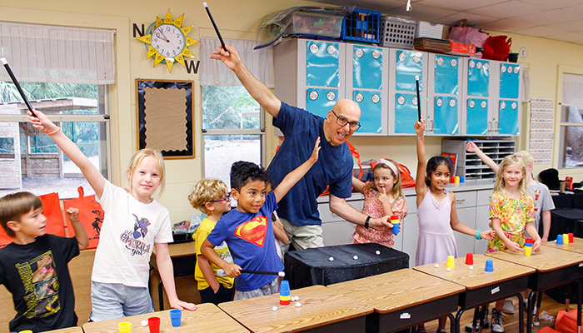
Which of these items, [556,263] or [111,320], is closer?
[111,320]

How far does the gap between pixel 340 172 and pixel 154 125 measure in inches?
70.8

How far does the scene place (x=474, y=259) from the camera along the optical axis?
8.77ft

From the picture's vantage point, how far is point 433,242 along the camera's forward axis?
3.20 metres

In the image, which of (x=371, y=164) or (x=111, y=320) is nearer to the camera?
(x=111, y=320)

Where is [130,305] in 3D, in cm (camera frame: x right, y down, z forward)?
(-72, 62, 196)

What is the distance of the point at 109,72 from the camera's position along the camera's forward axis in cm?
345

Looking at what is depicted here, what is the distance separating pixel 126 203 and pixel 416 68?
137 inches

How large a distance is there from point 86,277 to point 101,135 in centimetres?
113

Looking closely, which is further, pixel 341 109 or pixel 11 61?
pixel 11 61

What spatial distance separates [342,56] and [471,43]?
1.77 metres

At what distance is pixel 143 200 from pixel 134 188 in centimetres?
7

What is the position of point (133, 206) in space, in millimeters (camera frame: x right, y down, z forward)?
(-712, 178, 1979)

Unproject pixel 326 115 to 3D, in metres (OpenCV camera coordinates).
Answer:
(0.32, -0.47, 4.01)

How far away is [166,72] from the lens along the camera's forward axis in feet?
12.0

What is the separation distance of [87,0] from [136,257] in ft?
7.69

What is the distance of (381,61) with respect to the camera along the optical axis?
14.2 ft

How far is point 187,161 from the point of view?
3.83 metres

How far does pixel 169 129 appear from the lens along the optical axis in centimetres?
371

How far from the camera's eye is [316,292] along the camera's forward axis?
2006 millimetres

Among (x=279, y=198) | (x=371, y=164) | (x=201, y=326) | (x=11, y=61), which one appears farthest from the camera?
(x=371, y=164)

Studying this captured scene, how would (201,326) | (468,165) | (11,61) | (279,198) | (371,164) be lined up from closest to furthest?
(201,326) < (279,198) < (11,61) < (371,164) < (468,165)

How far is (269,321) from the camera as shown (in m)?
1.69
